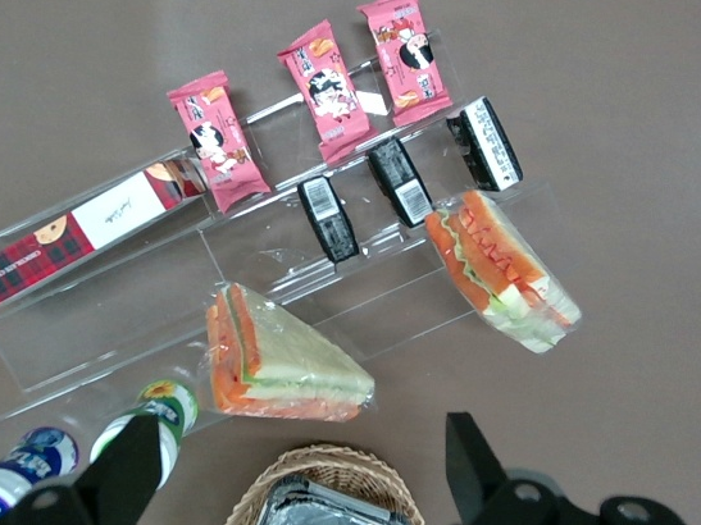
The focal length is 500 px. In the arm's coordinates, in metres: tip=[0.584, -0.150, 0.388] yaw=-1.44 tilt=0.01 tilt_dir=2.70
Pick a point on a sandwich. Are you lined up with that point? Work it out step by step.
Sandwich: pixel (491, 264)
Spot straight below the gripper: (334, 247)
Error right in the image ~ 0.105 m
Error up in the image ~ 0.019 m (measured in the arm's xy plane; from this camera angle, the point appears below the landing spot)
Image right, in the arm's axes = (cos(yaw), sin(yaw)) = (cos(-1.44), sin(-1.44)) = (0.130, -0.991)
Image up, in the arm's axes = (-sin(yaw), cos(yaw)) = (0.991, 0.130)
Move = error right * image right + error up * image up = 0.105 * (0.130, -0.991) + 0.019 * (0.991, 0.130) = (0.032, -0.102) m
Goal = tip + move = (0.584, -0.150) + (0.032, -0.102) = (0.616, -0.252) m
Distance to move = sqrt(0.032**2 + (-0.102)**2) = 0.107 m
Lined up (within 0.02 m)? 0.107 >= 0.02, so no
